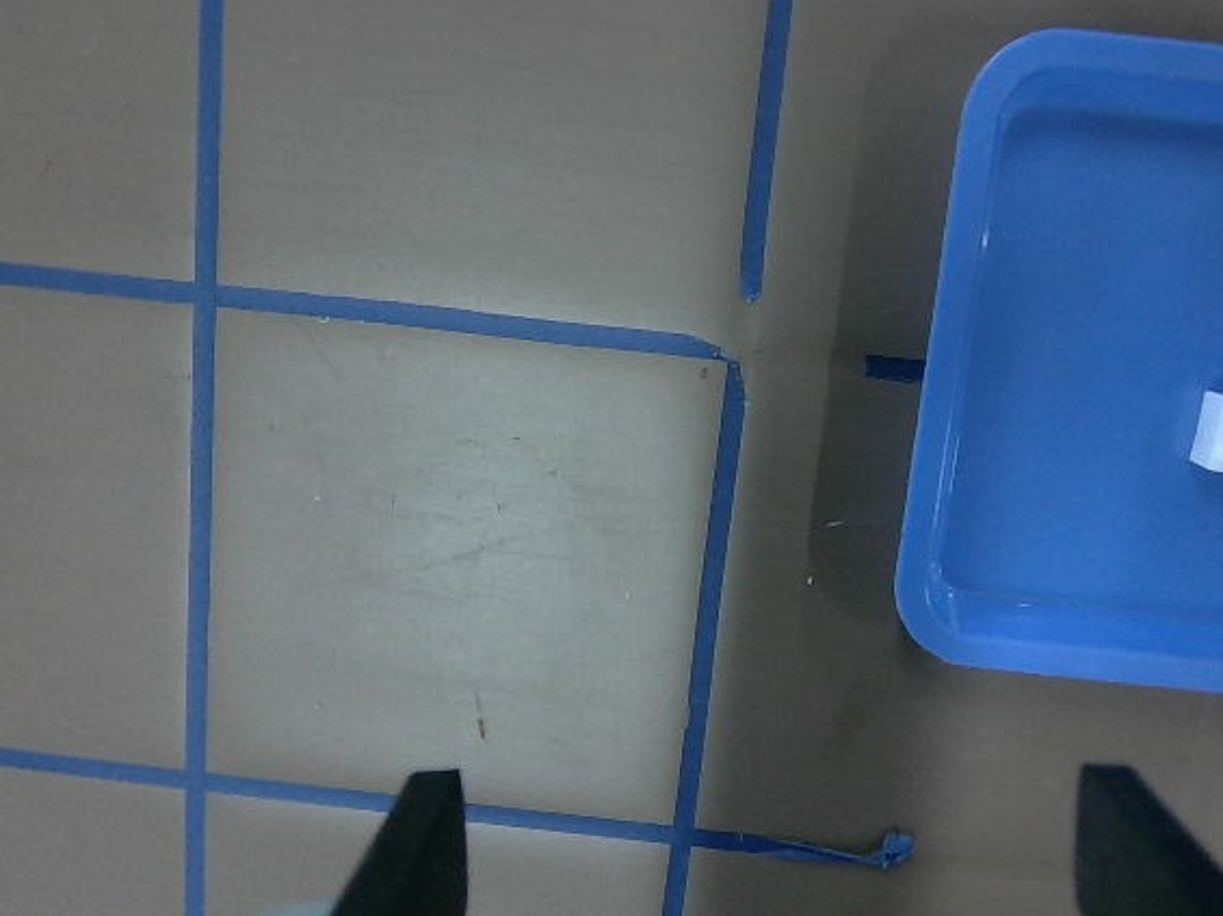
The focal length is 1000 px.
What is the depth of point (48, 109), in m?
0.438
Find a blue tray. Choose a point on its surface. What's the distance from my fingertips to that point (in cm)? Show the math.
Where the fingertips would meet: pixel (776, 777), depth ≈ 16.0 cm
Blue tray: pixel (1165, 217), depth ≈ 43.0 cm
Forward = object depth - fingertip depth = 43.0 - 16.0 = 27.0 cm
Right of the fingertips ≈ 18.7 cm
Down from the fingertips ≈ -14.2 cm
Total distance = sqrt(forward^2 + right^2 + down^2) = sqrt(27.0^2 + 18.7^2 + (-14.2)^2) = 35.8 cm
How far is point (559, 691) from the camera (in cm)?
48.0
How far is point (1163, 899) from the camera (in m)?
0.118
